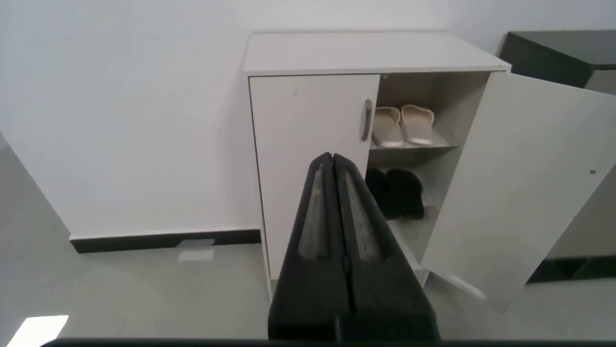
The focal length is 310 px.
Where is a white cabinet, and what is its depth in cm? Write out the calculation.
Pixel: (376, 53)
Edges: (255, 143), (595, 186)
Size in pixels = sqrt((595 - 255)**2 + (186 - 143)**2) = 343 px
Physical size ~ 69.5 cm
Depth = focal length * physical size / size in pixels = 310 * 69.5 / 343 = 62.8 cm
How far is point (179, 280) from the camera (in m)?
1.089
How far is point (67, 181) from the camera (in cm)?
98.0
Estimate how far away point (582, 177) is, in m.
0.628
